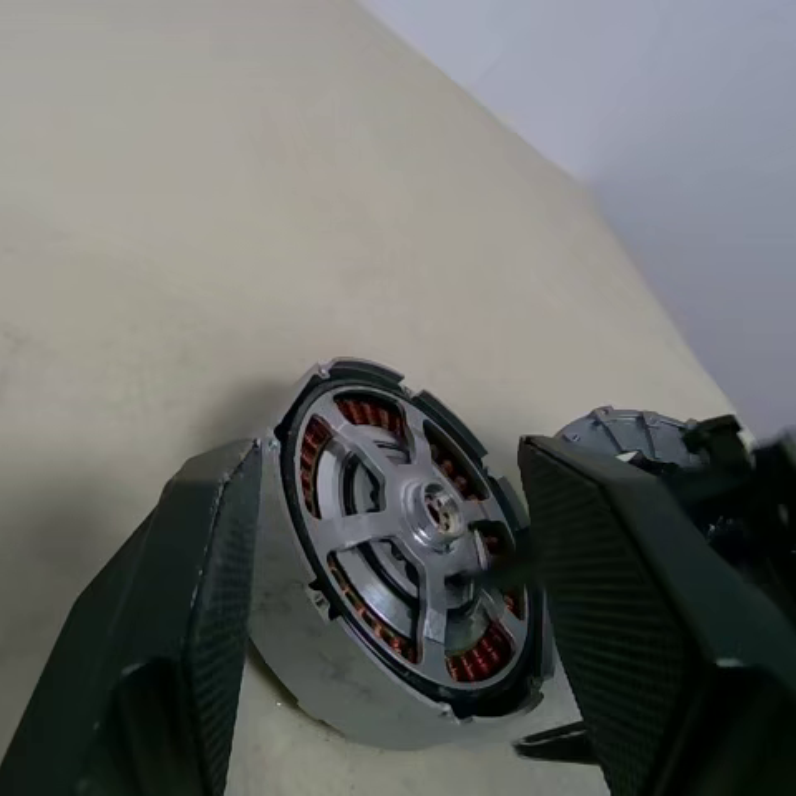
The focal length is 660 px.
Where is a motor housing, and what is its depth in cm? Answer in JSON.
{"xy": [352, 712], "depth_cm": 12.3}
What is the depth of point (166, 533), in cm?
7.2
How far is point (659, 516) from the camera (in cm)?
7.2
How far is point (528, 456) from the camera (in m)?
0.106
